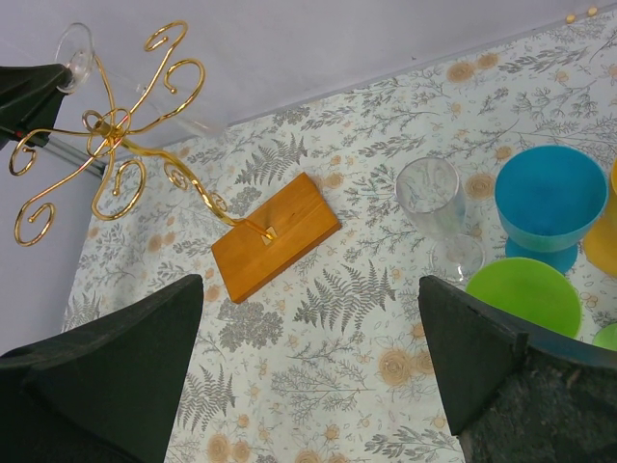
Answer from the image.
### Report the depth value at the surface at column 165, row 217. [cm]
78.1

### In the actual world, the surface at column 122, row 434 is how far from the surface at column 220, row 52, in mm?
662

